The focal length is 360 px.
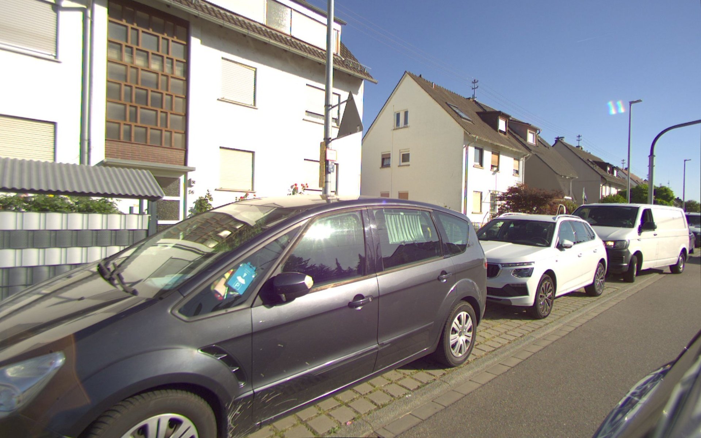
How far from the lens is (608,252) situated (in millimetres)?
7184

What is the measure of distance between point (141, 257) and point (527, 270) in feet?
16.1

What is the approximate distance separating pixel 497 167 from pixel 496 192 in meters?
1.58

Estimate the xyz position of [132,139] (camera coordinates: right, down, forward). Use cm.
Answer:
(-579, -196, 986)

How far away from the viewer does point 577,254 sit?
246 inches

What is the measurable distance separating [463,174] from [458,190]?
3.15 feet

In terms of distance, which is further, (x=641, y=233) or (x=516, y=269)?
(x=641, y=233)

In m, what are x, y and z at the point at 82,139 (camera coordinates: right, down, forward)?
(-6.62, -1.82, 9.11)

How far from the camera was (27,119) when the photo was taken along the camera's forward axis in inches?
334

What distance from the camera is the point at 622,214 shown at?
34.2 ft

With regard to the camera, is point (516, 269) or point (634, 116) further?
point (634, 116)

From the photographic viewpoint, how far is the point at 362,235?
283cm

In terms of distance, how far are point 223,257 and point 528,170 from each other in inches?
1103

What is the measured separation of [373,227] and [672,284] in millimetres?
9212

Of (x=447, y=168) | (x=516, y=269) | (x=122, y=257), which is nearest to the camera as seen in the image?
(x=122, y=257)

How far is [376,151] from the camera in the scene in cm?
2640

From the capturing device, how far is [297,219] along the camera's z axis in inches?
95.1

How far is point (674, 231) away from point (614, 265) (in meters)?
3.14

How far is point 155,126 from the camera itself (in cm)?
1030

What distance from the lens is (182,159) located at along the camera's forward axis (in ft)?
35.1

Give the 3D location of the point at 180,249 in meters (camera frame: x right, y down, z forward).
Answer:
(-1.50, 0.30, 3.28)

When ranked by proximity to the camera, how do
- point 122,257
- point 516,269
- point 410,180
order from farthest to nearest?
point 410,180
point 516,269
point 122,257

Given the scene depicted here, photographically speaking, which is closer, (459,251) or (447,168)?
(459,251)
